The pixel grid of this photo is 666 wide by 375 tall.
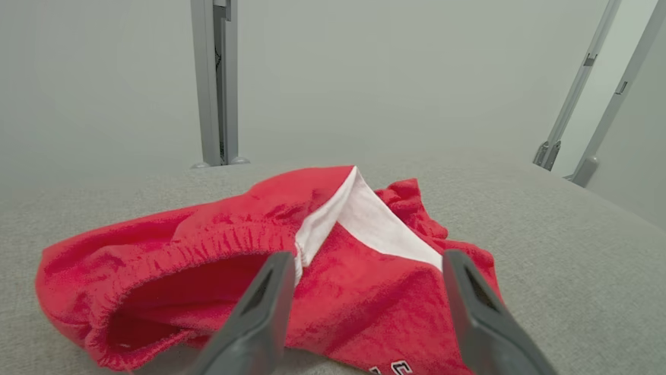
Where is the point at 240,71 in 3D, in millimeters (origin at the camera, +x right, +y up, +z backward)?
(-148, 188, -644)

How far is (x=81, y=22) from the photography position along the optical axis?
51.1cm

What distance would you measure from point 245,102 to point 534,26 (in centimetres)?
72.1

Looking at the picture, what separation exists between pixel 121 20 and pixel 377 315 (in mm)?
536

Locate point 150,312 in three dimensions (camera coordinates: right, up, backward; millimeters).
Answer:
(-75, -52, -160)

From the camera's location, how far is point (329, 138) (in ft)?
2.577

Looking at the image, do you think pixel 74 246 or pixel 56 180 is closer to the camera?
pixel 74 246

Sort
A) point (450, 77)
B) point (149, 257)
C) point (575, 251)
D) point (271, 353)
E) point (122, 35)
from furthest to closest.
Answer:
point (450, 77) > point (122, 35) > point (575, 251) > point (149, 257) > point (271, 353)

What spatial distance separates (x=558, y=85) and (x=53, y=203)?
3.889 feet

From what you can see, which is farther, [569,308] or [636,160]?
[636,160]

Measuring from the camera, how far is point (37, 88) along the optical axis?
520 mm

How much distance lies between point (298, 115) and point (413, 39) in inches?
11.01

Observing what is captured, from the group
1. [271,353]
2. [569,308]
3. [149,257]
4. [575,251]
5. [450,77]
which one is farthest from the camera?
[450,77]

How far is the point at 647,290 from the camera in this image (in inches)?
11.88

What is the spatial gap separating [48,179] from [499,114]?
0.977 m

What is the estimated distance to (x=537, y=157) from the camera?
1.170 meters

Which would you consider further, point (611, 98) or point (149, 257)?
point (611, 98)

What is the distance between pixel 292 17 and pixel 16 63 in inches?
14.68

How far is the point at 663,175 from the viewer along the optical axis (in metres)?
0.881

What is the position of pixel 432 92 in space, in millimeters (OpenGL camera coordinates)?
(226, 215, -848)

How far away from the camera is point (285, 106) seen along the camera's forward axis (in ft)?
2.330

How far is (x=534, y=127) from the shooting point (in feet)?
3.594

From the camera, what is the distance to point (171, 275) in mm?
152
